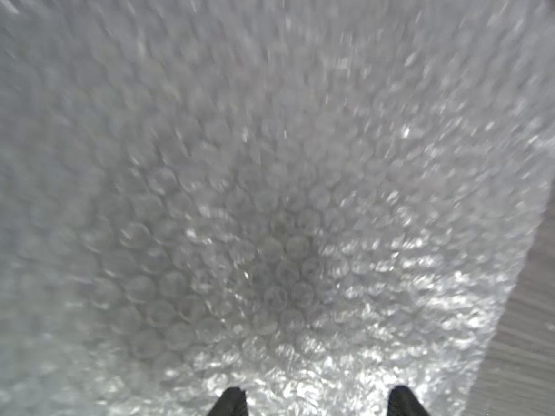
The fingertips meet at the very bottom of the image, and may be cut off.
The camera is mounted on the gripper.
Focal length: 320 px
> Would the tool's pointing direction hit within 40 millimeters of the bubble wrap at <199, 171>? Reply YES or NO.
NO
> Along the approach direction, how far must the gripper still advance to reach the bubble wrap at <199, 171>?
50 millimeters
